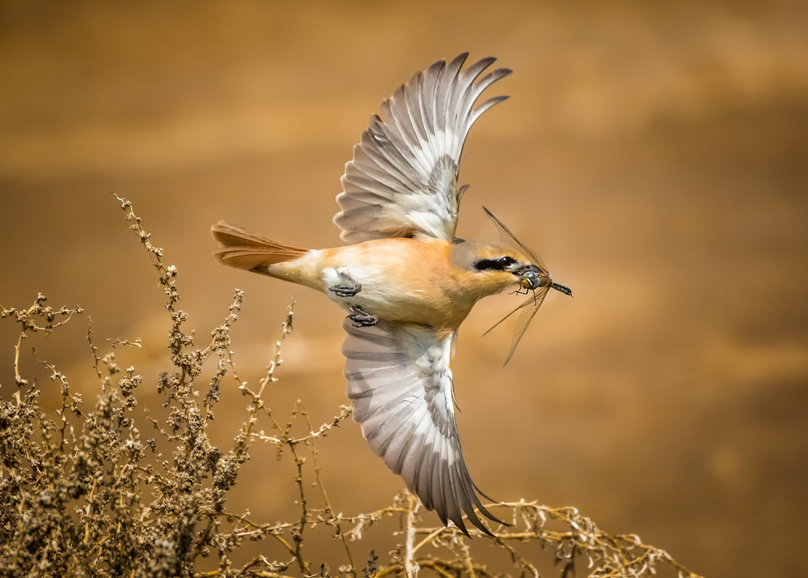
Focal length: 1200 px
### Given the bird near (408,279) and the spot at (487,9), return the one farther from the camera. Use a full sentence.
Looking at the bird near (408,279) and the spot at (487,9), the one further back is the spot at (487,9).

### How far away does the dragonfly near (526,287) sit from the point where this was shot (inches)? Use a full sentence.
The dragonfly near (526,287) sits 23.1 inches from the camera.

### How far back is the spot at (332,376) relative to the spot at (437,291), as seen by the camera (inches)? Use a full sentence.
The spot at (332,376) sits deeper in the scene than the spot at (437,291), by 7.8 inches.

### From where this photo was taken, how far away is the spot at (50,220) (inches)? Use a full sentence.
The distance between the lens and the spot at (50,220) is 28.8 inches.

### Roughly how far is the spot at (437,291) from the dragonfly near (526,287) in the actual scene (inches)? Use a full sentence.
The distance of the spot at (437,291) from the dragonfly near (526,287) is about 1.7 inches.

